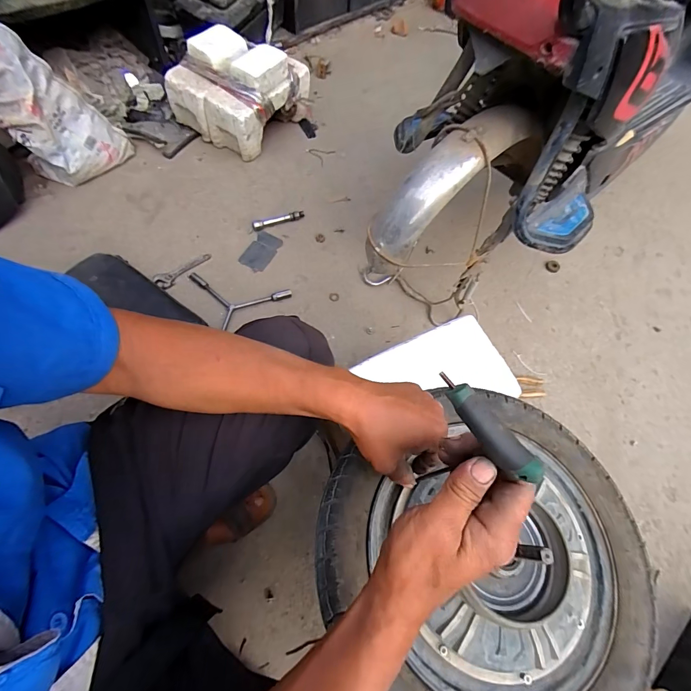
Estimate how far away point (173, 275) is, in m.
0.886
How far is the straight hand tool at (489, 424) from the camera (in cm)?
24.7
